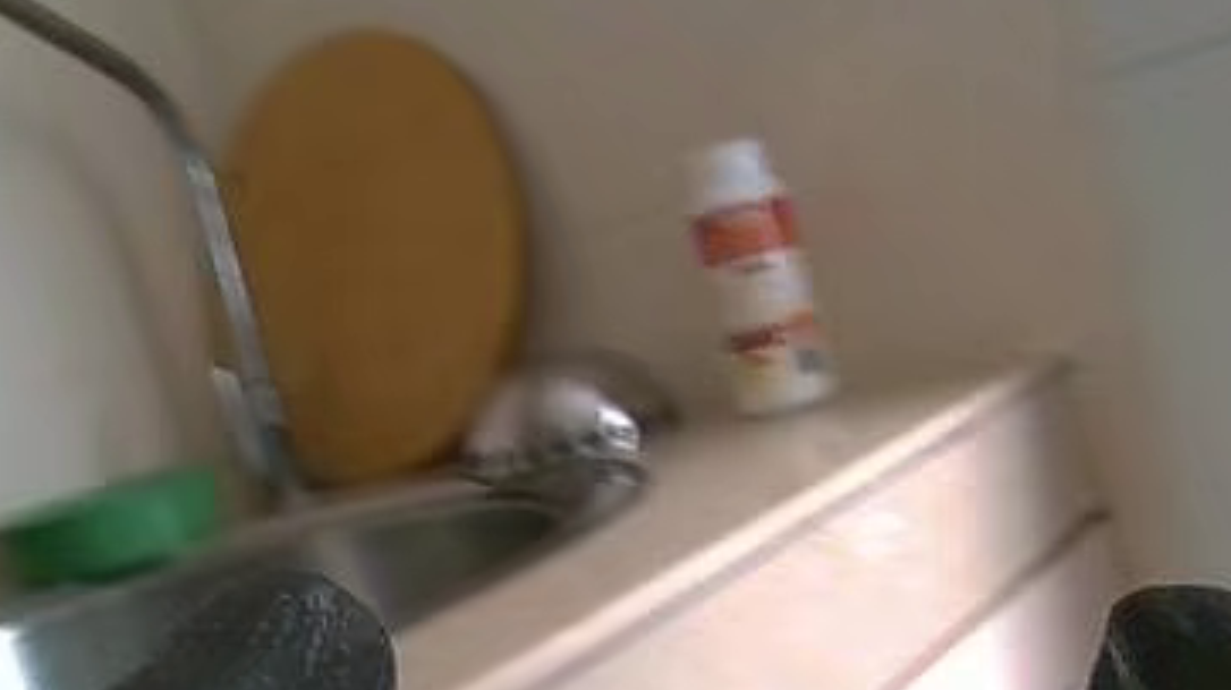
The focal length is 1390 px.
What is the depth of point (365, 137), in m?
0.88
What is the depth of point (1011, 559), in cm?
58.5
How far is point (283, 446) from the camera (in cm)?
92.0
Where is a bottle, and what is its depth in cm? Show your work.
Location: (753, 256)
Opposite edges: (716, 287), (805, 263)
Apparent size = √((805 - 716)² + (287 - 263)²) = 92 px
Physical size ≈ 4.6 cm
Depth = focal length · physical size / apparent size = 1390 · 4.6 / 92 = 69.5 cm
